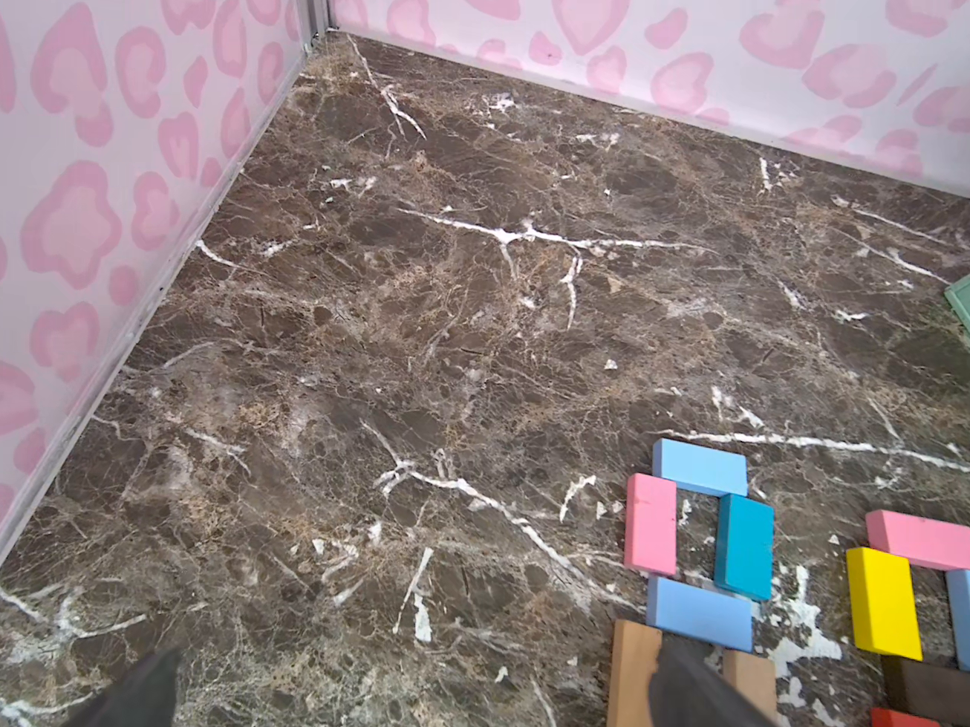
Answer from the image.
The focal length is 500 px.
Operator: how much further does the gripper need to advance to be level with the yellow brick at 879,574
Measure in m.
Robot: 0.182
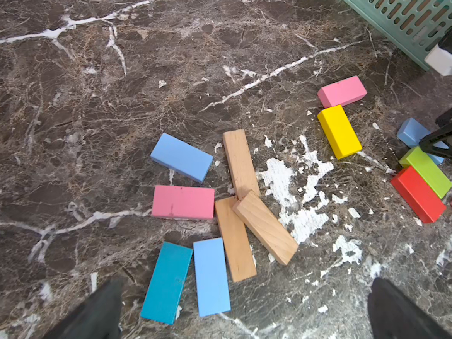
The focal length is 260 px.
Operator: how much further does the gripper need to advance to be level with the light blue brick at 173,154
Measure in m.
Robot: 0.182
